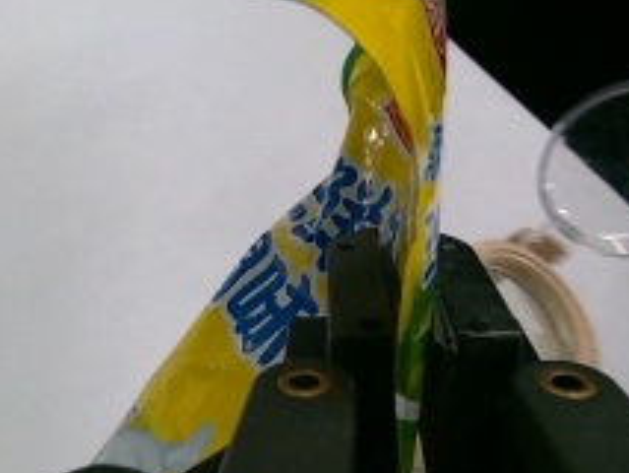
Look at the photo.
Roughly how far is the spot at pixel <131, 128> from the spot at pixel <13, 128> in the actual scene? Tell me briefly.
Estimated: 5.8 cm.
Roughly how far is the spot at pixel <299, 10> from the spot at pixel <580, 439> in the actual scene? Tell me briefly.
Estimated: 45.9 cm.
Roughly how far is the spot at pixel <1, 459> from the spot at pixel <488, 376> in the actual scene? Tell me briefly.
Estimated: 21.3 cm.
Report the depth value at the spot at pixel <488, 376>. Answer in a sentence.
I'd say 7.7 cm.
Ranking the spot at pixel <1, 459> and the spot at pixel <299, 10> by distance from the camera, which comes out farther? Tell me briefly.
The spot at pixel <299, 10>, I'd say.
which is nearer, the spot at pixel <580, 439> or the spot at pixel <234, 42>
Tell me briefly.
The spot at pixel <580, 439>.
Depth estimate for the spot at pixel <131, 128>, please. Tell me briefly.
About 34.4 cm.
